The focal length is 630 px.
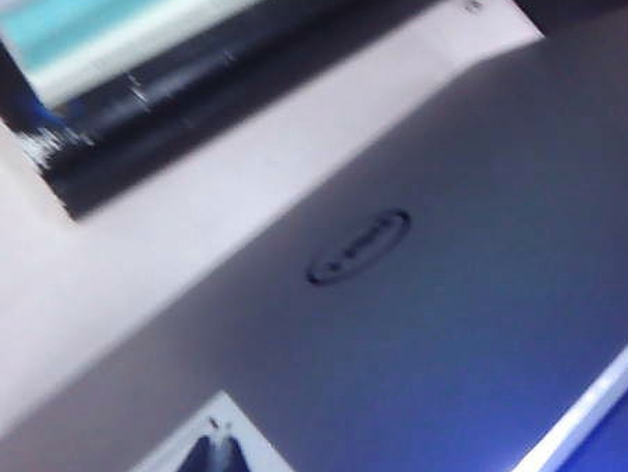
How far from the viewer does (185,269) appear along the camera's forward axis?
312 mm

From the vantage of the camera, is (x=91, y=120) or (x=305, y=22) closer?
(x=91, y=120)

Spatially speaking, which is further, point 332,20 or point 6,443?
point 332,20

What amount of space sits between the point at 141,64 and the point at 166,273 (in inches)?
3.97

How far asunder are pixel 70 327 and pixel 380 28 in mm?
228

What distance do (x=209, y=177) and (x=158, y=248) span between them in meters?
0.046

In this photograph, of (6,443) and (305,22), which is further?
(305,22)

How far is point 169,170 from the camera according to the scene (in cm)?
32.3

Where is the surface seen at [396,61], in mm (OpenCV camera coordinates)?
(47, -100, 360)

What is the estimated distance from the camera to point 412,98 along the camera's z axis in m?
0.356

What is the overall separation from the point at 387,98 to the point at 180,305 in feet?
0.535

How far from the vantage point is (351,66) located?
355 millimetres

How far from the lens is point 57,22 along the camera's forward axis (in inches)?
9.36

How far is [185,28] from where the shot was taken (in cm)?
28.7

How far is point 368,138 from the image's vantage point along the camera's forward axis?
34.5 cm

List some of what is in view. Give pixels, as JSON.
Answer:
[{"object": "round Dell emblem", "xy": [357, 247]}]

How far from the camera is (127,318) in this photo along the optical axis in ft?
0.989

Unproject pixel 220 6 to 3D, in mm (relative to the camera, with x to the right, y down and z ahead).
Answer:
(-44, -108, 292)
